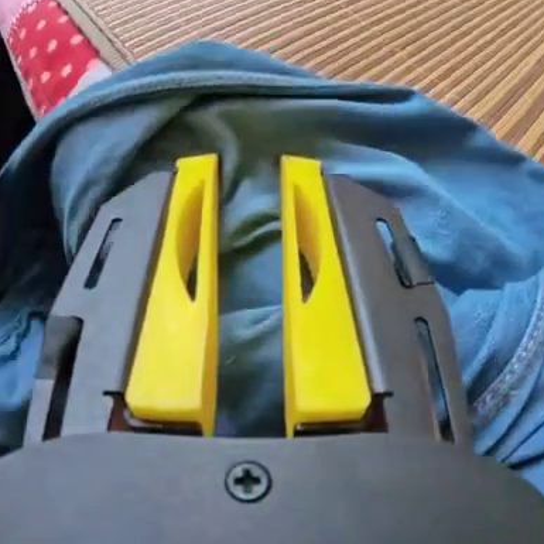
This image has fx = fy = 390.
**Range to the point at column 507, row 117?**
17.3 centimeters

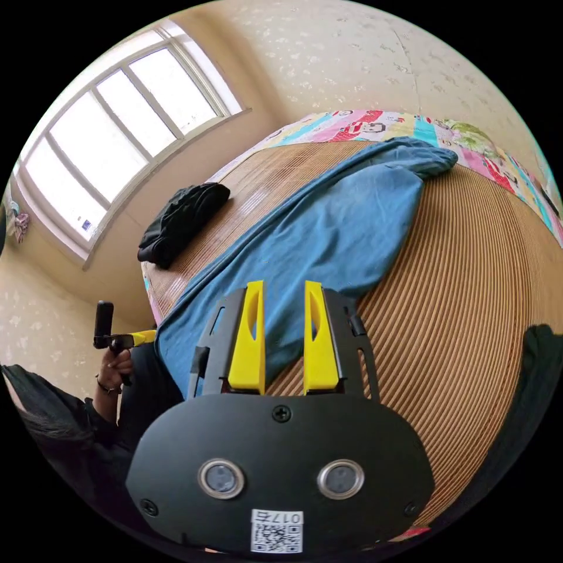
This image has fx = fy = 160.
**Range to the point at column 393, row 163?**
21.3 centimeters

